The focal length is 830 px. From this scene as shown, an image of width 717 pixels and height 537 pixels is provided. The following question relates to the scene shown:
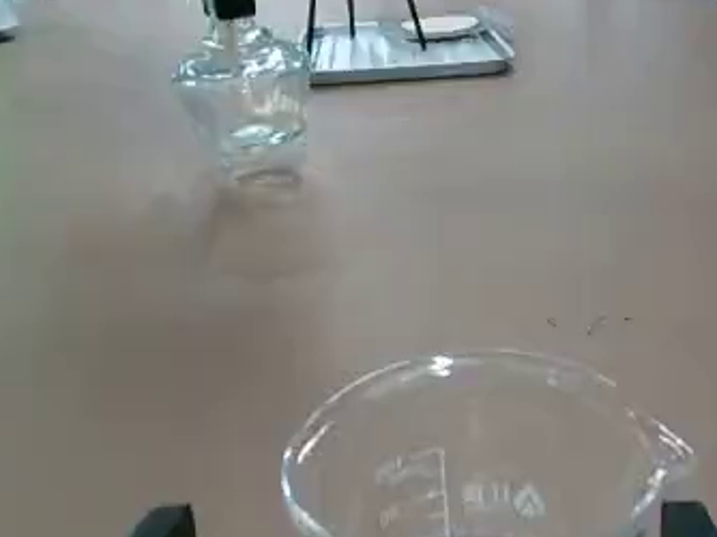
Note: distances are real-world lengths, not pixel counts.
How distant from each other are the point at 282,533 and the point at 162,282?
0.176 metres

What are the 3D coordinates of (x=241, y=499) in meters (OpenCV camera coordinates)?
(-0.031, 0.063, 0.237)

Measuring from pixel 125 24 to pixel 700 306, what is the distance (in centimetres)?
102.9

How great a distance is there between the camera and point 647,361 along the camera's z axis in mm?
275

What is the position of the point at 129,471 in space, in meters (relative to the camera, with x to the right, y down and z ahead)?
(-0.065, 0.058, 0.255)

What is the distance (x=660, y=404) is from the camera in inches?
9.90

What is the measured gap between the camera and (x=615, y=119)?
0.546 metres

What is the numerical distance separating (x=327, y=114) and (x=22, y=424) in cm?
38.0

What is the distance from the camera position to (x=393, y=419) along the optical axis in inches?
9.91

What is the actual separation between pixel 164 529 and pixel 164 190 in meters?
0.372

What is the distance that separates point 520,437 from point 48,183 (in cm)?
37.6

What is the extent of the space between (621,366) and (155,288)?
0.198 metres

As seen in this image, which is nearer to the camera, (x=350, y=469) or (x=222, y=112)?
(x=350, y=469)

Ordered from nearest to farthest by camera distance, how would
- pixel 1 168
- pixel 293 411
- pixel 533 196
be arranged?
pixel 293 411, pixel 533 196, pixel 1 168

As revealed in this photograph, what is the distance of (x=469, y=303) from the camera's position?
32.6 centimetres

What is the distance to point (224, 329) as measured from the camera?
32.9cm

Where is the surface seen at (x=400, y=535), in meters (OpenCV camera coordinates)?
(0.011, 0.067, 0.213)

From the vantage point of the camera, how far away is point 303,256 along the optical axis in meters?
0.384

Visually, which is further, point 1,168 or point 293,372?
point 1,168

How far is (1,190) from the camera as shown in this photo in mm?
515

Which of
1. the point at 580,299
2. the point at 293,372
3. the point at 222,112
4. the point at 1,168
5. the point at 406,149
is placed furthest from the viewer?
the point at 1,168

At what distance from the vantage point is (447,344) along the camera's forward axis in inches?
11.82

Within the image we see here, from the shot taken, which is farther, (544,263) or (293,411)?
(544,263)
